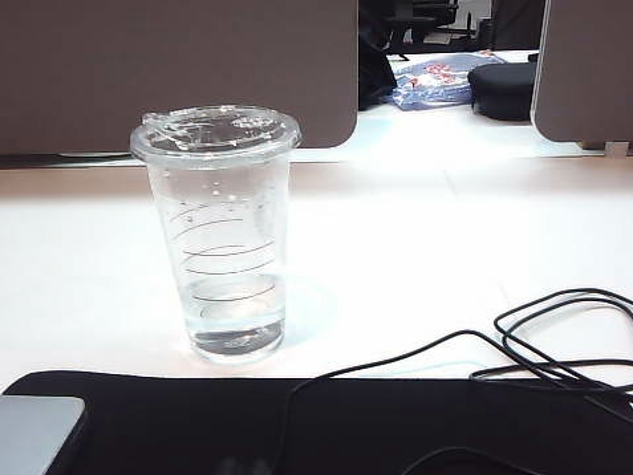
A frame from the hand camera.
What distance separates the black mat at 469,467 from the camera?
0.295 m.
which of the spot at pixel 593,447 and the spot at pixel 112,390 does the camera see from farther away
The spot at pixel 112,390.
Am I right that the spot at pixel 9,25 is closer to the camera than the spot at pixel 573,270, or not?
Nope.
